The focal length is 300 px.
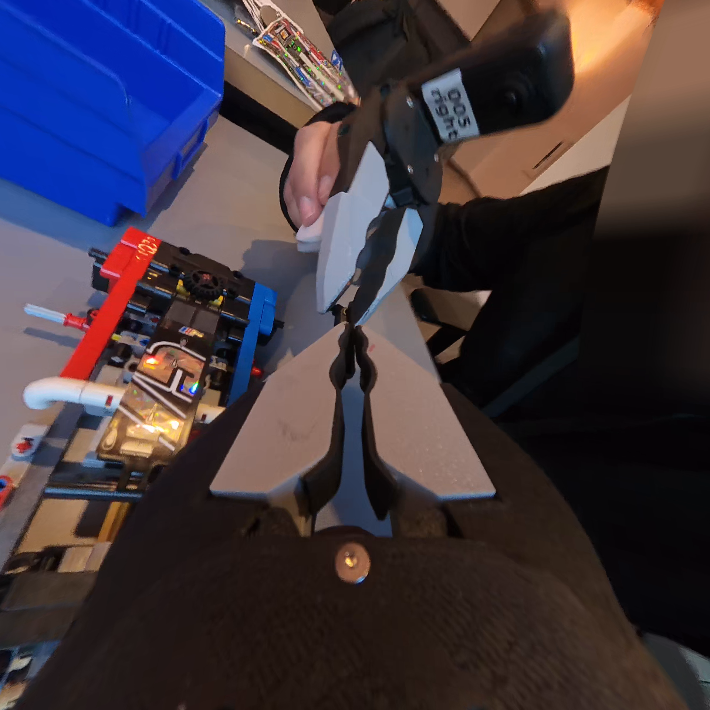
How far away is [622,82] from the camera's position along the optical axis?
3.649 metres

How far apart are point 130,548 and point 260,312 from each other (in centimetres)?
15.2

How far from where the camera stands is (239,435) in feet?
0.253

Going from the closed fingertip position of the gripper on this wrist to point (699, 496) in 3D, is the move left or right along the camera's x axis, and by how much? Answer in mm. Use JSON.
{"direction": "right", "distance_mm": 247}

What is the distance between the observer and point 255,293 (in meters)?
0.198

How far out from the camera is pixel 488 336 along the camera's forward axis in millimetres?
357

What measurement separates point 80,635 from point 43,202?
10.36 inches

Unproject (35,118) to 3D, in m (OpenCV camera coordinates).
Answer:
(-0.169, -0.125, 0.158)

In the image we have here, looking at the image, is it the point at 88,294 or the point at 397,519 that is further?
the point at 88,294

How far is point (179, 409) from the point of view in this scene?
0.113 m

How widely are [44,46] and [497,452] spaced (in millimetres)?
246

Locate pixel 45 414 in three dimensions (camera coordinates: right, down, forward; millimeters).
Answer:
(-148, 28, 143)

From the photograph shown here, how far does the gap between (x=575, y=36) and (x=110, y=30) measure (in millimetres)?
5801

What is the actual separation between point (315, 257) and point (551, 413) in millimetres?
306

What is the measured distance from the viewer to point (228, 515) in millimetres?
60

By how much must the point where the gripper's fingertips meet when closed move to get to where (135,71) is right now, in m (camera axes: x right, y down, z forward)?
(-0.210, -0.256, 0.132)

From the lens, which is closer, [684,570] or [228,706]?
[228,706]

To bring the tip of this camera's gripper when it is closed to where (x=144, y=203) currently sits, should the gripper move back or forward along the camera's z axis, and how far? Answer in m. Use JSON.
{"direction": "forward", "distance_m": 0.042}

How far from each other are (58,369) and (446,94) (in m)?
0.270

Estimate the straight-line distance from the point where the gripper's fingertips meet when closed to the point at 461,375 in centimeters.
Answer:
27.7

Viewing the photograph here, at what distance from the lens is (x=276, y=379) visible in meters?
0.096

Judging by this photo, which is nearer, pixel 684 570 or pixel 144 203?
pixel 144 203

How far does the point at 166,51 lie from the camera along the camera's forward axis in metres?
0.279

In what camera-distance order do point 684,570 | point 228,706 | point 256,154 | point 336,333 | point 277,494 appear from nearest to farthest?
point 228,706, point 277,494, point 336,333, point 684,570, point 256,154

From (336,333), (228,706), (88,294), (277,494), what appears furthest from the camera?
(88,294)

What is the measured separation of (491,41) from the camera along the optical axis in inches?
6.20

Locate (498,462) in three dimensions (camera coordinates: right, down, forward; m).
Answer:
(0.034, 0.026, 0.071)
